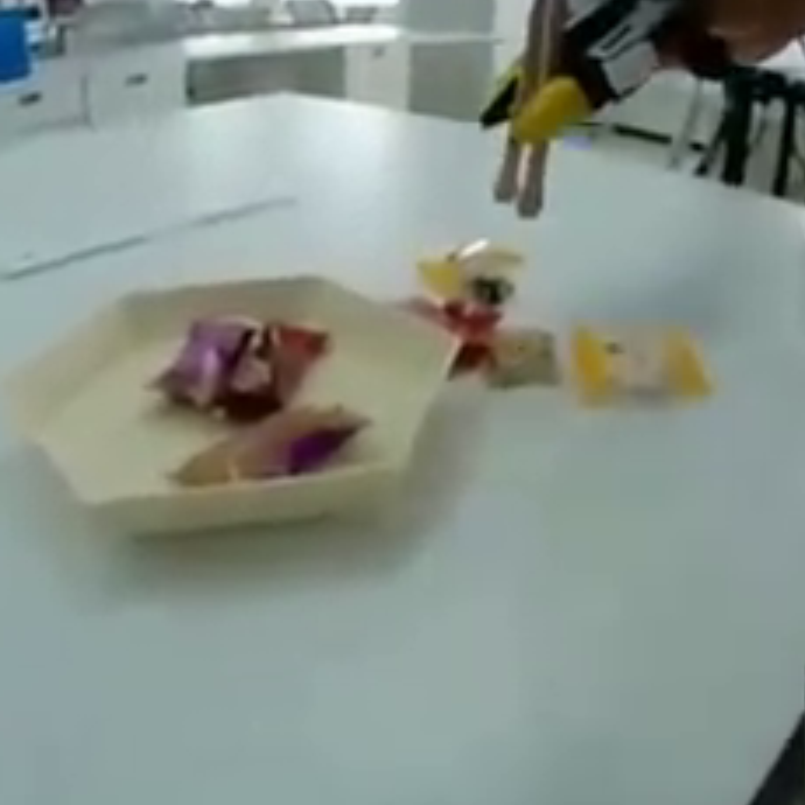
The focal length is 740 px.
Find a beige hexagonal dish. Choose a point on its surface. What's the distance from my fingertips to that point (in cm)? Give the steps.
Where the fingertips would meet: at (356, 643), depth ≈ 12.4 cm
Beige hexagonal dish: at (85, 407), depth ≈ 35.9 cm
Ahead = object depth - fingertip depth = 35.9 - 12.4 = 23.5 cm
Right of the fingertips ≈ -14.3 cm
Down from the fingertips ≈ -2.5 cm
Total distance = sqrt(ahead^2 + right^2 + down^2) = sqrt(23.5^2 + (-14.3)^2 + (-2.5)^2) = 27.6 cm
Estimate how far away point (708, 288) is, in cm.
52.5
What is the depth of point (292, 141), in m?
0.973
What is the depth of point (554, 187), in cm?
77.7
